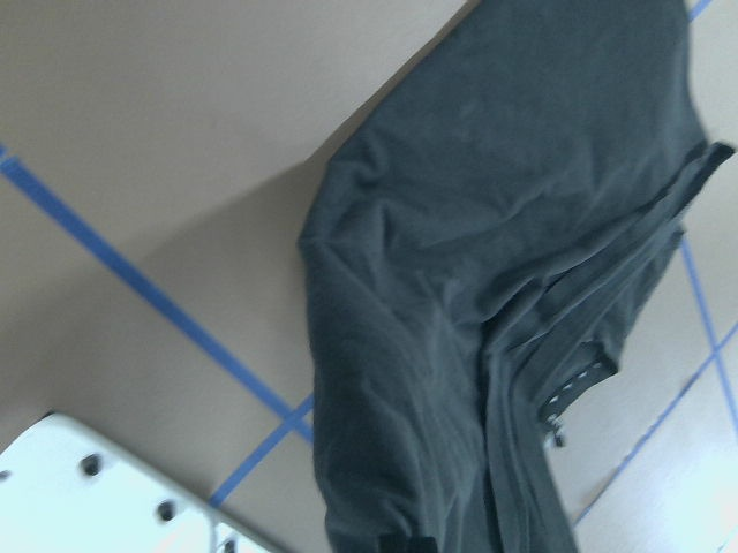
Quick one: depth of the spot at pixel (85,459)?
Around 31.0 cm.

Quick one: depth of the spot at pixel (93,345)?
Around 30.3 cm.

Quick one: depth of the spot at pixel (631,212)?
Around 47.8 cm.

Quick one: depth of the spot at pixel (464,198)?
Around 37.9 cm.

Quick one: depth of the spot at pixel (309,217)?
Around 33.2 cm.

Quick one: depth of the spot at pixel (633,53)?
Around 43.0 cm.

